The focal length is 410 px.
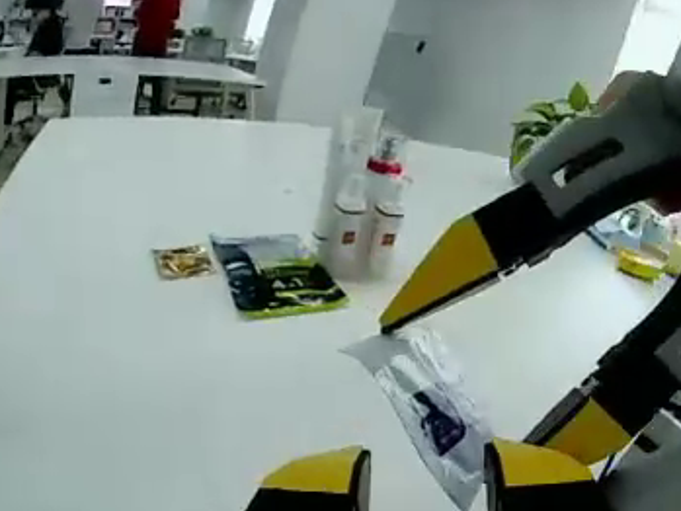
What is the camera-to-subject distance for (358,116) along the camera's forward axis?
0.42 meters

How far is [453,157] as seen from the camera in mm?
1396

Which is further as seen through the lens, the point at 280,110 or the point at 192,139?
the point at 280,110

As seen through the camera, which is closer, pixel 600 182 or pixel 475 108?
pixel 600 182

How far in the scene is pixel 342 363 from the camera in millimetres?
345

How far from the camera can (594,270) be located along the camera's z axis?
69.9cm

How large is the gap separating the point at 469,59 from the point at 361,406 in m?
3.21

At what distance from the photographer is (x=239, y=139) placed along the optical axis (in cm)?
94.5

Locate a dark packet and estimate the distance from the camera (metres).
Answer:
(270,279), 0.431 metres

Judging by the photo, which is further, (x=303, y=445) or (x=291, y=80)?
(x=291, y=80)

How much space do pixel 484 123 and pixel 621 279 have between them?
7.984 ft

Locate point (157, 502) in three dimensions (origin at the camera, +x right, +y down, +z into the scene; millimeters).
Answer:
(-116, 141, 194)

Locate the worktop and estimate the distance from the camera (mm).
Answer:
(73, 352), 276 mm

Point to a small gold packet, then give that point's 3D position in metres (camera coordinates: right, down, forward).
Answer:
[180,260], at (-0.178, 0.005, 0.433)

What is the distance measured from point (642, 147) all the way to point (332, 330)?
31.6 cm

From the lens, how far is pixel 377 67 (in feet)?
11.91

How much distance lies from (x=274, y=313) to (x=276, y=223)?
0.21m

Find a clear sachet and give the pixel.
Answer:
[432, 400]

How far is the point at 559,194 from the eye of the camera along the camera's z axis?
0.375ft

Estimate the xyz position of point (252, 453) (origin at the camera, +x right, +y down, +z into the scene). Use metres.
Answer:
(-0.062, 0.128, 0.245)

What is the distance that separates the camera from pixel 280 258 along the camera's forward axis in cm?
47.7
